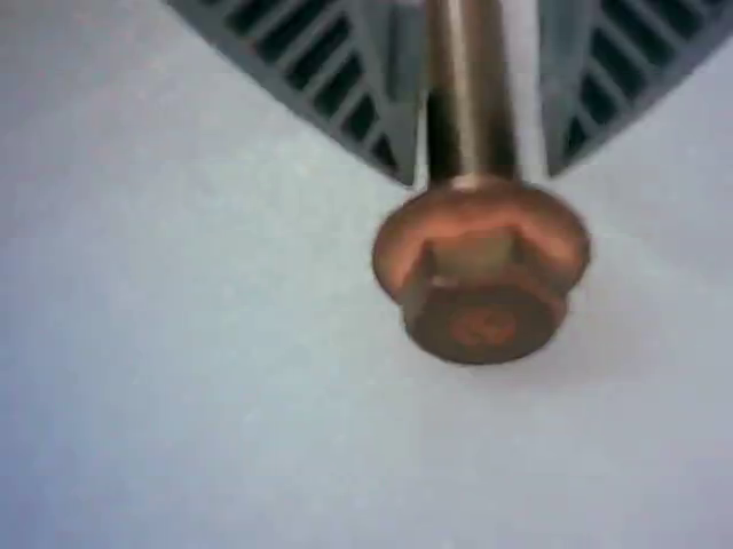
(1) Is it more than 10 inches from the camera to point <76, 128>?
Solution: no
